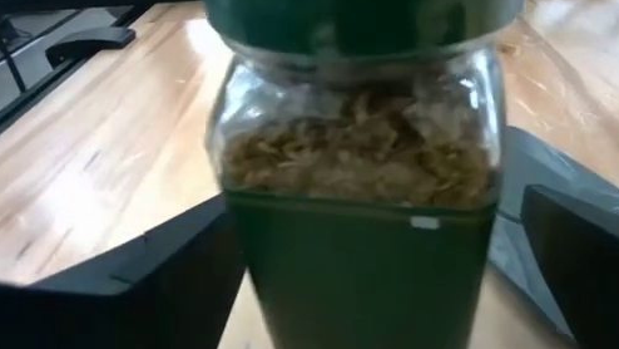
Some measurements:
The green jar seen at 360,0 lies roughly 73 millimeters from the fingertips.
